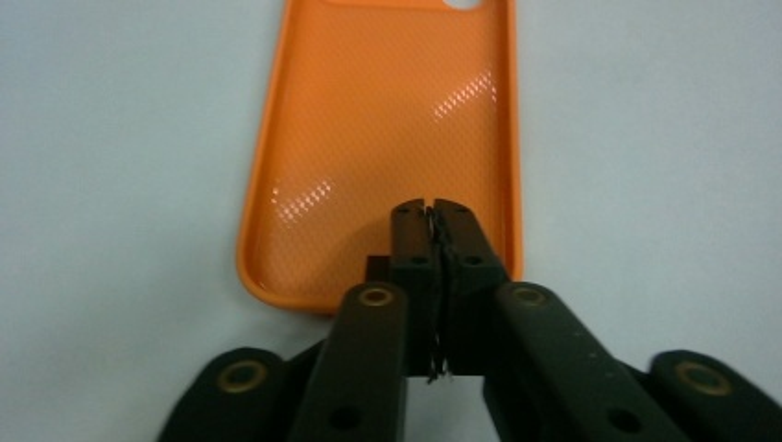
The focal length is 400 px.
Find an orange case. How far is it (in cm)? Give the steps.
Position in the image: (391, 115)
Edge pixels: (257, 156), (517, 156)
Apparent span = 517 - 257 = 260 px
Actual span ~ 7.7 cm
Depth = focal length * actual span / apparent span = 400 * 7.7 / 260 = 11.8 cm
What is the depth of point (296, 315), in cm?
10.9
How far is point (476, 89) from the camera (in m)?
0.13
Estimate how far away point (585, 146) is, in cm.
12.7
